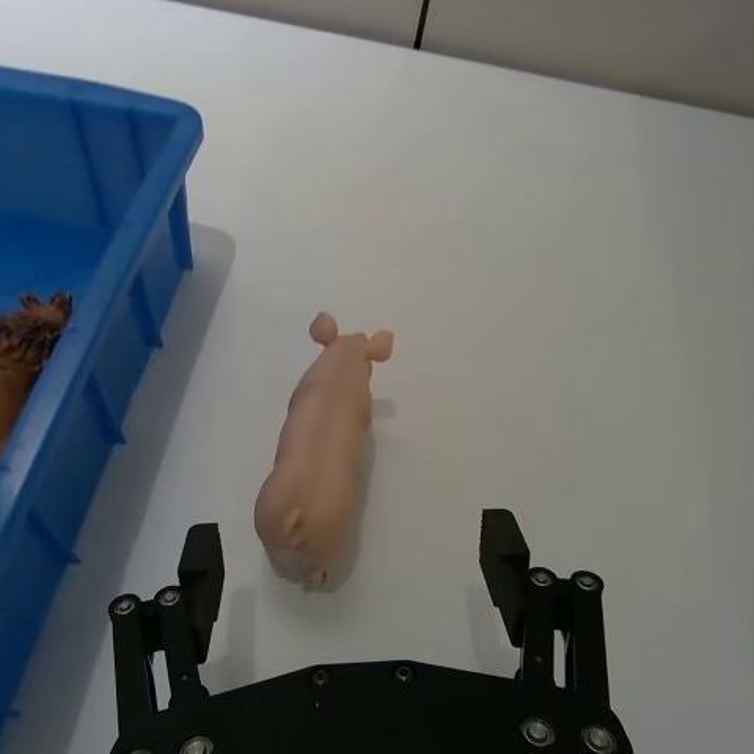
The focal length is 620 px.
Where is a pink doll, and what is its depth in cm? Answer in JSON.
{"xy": [319, 450], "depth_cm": 19.0}
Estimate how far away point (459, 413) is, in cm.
26.2
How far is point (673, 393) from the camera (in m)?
0.28
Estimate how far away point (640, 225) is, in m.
0.34
